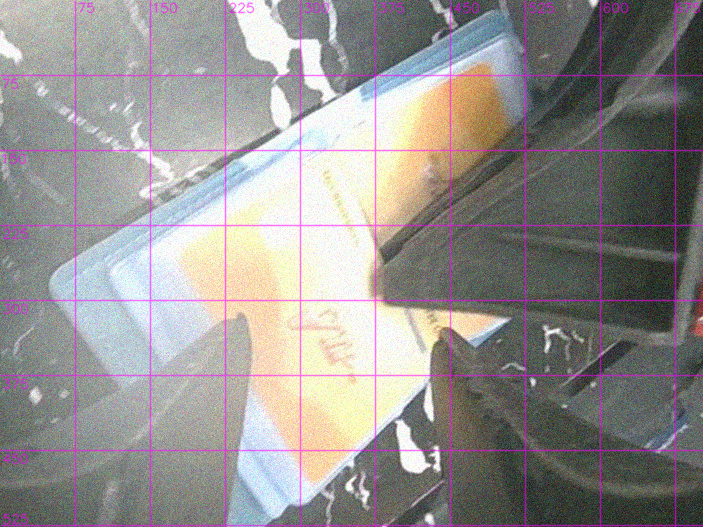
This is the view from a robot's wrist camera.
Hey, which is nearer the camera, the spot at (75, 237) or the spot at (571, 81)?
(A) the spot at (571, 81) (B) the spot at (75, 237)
(B) the spot at (75, 237)
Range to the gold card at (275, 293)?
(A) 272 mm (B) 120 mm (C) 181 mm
(C) 181 mm
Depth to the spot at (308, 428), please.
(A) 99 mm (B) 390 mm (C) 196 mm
(C) 196 mm
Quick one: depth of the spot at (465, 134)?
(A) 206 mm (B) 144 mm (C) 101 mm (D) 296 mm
(A) 206 mm
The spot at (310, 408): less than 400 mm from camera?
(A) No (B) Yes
(B) Yes
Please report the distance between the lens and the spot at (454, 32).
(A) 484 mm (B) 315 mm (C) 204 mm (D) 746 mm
(C) 204 mm
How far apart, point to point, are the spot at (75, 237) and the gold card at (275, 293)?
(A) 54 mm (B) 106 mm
(A) 54 mm
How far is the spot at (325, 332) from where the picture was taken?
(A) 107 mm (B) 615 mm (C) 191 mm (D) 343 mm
(C) 191 mm
